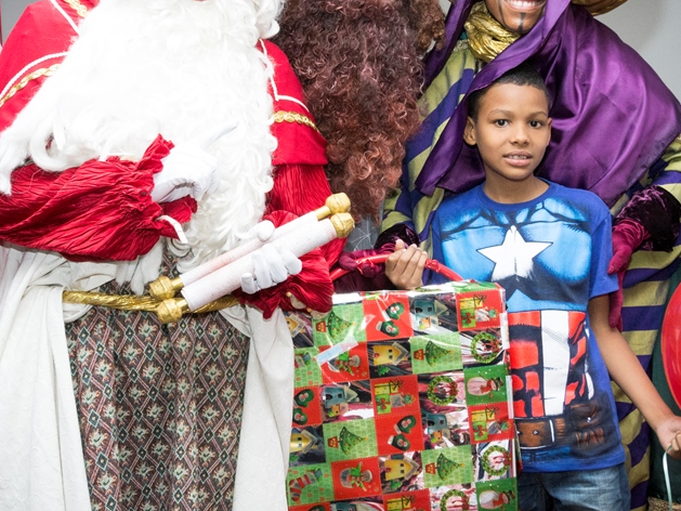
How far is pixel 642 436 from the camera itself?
9.61ft

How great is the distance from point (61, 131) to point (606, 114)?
1702 millimetres

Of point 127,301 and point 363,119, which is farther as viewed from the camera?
point 363,119

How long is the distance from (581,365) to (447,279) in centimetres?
44

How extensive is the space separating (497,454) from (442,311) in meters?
0.39

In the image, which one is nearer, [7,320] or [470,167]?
[7,320]

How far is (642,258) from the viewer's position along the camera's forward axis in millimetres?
2893

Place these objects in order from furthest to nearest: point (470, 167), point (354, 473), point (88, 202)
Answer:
point (470, 167) > point (354, 473) > point (88, 202)

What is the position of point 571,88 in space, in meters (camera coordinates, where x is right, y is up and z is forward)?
(0.73, 0.53, 2.73)

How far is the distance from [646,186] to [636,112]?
0.26 metres

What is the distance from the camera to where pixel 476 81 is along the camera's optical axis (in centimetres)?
262

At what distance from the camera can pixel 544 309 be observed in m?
2.42

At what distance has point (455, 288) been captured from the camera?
224cm

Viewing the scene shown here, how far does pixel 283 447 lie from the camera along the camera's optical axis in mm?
2160

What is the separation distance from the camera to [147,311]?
1.99 meters

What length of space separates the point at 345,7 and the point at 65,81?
95cm

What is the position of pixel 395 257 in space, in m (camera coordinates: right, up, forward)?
(0.15, 0.00, 2.39)

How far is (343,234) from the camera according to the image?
203 cm

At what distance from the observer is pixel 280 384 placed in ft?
6.94

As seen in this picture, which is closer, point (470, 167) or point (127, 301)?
point (127, 301)

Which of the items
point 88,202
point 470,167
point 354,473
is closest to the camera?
point 88,202

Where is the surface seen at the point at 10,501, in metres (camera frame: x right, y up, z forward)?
(-0.71, -0.53, 1.88)

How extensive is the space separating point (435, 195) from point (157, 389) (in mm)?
1156
